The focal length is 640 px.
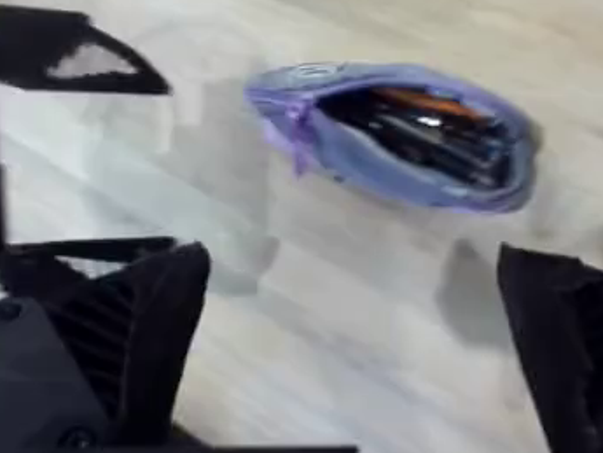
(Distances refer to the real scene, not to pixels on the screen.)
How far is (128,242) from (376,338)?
211mm

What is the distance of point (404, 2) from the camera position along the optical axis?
20.05 inches

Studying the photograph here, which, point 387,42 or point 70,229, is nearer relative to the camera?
point 387,42

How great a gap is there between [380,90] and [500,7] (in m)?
0.117

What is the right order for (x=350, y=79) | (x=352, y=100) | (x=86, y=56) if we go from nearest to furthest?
(x=86, y=56) → (x=350, y=79) → (x=352, y=100)

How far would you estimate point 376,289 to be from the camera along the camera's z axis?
0.513 m

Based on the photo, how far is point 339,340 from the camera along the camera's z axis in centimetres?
52.6

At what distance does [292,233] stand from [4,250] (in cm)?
23.4

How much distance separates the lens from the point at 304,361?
21.20 inches

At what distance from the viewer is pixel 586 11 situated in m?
0.452

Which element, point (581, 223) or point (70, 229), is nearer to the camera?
point (581, 223)

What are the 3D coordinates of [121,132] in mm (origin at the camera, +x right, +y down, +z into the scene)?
(-170, -90, 621)

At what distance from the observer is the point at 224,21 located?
0.578 meters

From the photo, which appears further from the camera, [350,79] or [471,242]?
[471,242]

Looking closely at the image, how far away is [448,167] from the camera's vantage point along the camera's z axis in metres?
0.459

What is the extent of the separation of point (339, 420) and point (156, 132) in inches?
12.12

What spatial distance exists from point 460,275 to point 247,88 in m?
0.217

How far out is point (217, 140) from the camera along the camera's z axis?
0.577 m

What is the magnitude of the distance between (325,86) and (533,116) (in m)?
0.162

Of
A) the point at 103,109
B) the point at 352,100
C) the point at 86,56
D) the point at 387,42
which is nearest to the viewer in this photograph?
the point at 86,56

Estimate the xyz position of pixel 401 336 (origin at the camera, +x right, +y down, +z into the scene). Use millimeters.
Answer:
(79, 87, 504)

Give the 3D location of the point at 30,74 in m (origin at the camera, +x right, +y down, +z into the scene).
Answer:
(-0.151, -0.085, 0.367)

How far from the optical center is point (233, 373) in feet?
1.858
